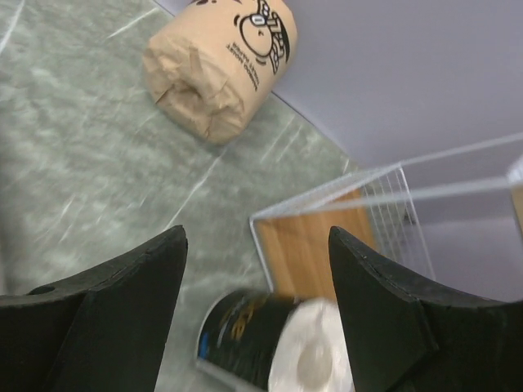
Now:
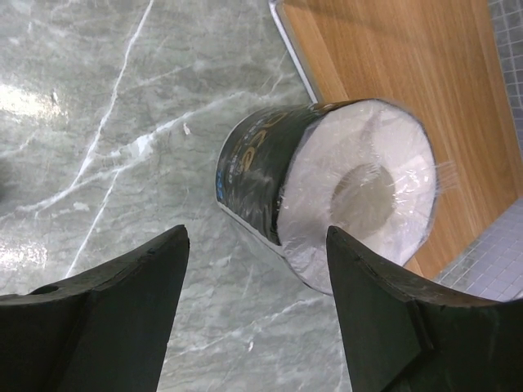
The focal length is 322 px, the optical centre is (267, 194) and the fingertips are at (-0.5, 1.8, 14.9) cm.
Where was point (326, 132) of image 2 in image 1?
[298, 319]
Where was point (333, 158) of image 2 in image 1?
[301, 336]
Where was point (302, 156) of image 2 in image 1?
[285, 334]
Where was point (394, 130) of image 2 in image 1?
[333, 318]
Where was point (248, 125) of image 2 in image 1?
[232, 302]
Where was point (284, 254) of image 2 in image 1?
out of view
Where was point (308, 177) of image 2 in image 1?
[287, 348]
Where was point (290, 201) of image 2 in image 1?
[276, 363]
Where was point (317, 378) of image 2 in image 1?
out of view
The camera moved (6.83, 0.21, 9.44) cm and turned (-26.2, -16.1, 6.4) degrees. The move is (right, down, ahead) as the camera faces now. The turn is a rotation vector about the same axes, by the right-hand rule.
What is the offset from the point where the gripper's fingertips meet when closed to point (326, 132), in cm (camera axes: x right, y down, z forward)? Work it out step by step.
In image 1: (298, 319)
Lens distortion: small
Corrected for the turn = (298, 319) rotated by (26.2, 16.1, -6.4) degrees = (396, 159)
Parallax in x = 396 − 326 = 70 px
Pixels from centre = 396 − 267 = 129 px
Depth = (focal length × move right − pixels from centre × move ahead) ÷ parallax = (322 × 6.83 − 129 × 9.44) ÷ 70 = (2199.26 − 1217.76) ÷ 70 = 981.5 ÷ 70 = 14.0 cm
Right of the camera = (x − centre x) × depth ÷ focal length = (326 − 267) × 14.0 ÷ 322 = 2.6 cm
Down from the camera = (y − centre y) × depth ÷ focal length = (132 − 194) × 14.0 ÷ 322 = -2.7 cm
From the fingertips = (right, down, depth) − fingertips = (2.6, -2.7, 14.0) − (-0.5, 1.8, 14.9) = (3.1, -4.5, -0.9) cm
If I closed now, would that point be between the fingertips? no
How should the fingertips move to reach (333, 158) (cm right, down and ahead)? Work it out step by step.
In image 1: (301, 336)
Lens distortion: small
Corrected for the turn = (301, 336) rotated by (26.2, 16.1, -6.4) degrees = (400, 175)
Parallax in x = 400 − 333 = 67 px
Pixels from centre = 400 − 267 = 133 px
Depth = (focal length × move right − pixels from centre × move ahead) ÷ parallax = (322 × 6.83 − 133 × 9.44) ÷ 67 = (2199.26 − 1255.52) ÷ 67 = 943.74 ÷ 67 = 14.1 cm
Right of the camera = (x − centre x) × depth ÷ focal length = (333 − 267) × 14.1 ÷ 322 = 2.9 cm
Down from the camera = (y − centre y) × depth ÷ focal length = (158 − 194) × 14.1 ÷ 322 = -1.6 cm
From the fingertips = (right, down, depth) − fingertips = (2.9, -1.6, 14.1) − (-0.5, 1.8, 14.9) = (3.4, -3.4, -0.8) cm
If I closed now, would that point be between the fingertips? no
